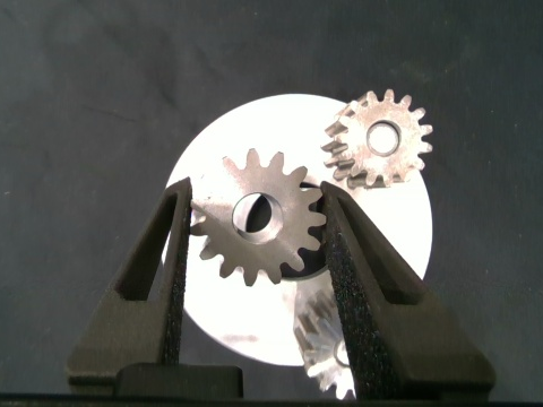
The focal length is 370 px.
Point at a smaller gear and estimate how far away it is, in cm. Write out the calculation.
Position in the image: (318, 328)
Endpoints: (310, 297), (331, 385)
Size in the image = √((331 - 310)² + (385 - 297)²) = 90 px
True size ≈ 3.9 cm
Distance = focal length · true size / size in the image = 370 · 3.9 / 90 = 16.0 cm
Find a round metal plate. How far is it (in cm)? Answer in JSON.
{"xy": [240, 312], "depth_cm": 18.3}
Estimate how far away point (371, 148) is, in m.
0.158
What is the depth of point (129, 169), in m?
0.192
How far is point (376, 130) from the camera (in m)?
0.159
